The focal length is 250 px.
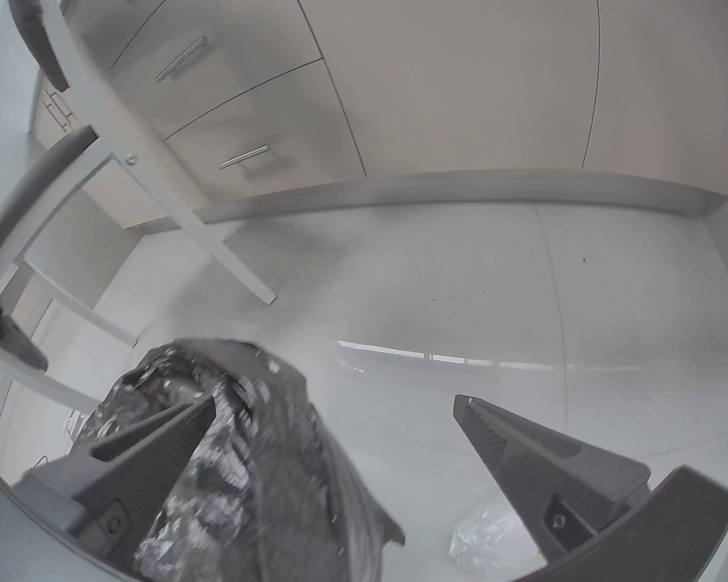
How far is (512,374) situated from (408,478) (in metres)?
0.190

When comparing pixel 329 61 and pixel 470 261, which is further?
pixel 470 261

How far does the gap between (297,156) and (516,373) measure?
1.675 feet

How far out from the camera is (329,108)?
346 millimetres

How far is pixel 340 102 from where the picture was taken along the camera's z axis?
33.7 cm

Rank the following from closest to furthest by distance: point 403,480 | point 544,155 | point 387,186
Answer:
1. point 403,480
2. point 544,155
3. point 387,186

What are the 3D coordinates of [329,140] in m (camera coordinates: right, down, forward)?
(-0.056, -0.266, 0.396)

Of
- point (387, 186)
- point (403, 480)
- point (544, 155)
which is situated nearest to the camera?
point (403, 480)

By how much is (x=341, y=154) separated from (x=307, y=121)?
85mm

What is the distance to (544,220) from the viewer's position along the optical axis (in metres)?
0.429

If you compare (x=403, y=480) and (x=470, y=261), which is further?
(x=470, y=261)

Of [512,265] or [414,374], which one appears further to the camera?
[512,265]

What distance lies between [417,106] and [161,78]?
0.477 metres

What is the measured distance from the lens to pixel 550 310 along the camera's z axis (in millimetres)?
342

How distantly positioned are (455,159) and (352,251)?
0.861 ft

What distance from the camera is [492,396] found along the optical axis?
30.7 cm

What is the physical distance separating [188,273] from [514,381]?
32.52 inches

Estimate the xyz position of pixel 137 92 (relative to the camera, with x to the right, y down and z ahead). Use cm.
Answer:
(-48.4, -43.7, 31.2)

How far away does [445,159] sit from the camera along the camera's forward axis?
399 millimetres

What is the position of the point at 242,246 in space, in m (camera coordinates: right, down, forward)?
(-0.337, -0.123, 0.640)

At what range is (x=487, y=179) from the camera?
45.1cm

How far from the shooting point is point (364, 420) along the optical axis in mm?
331

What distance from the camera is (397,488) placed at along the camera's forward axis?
272mm
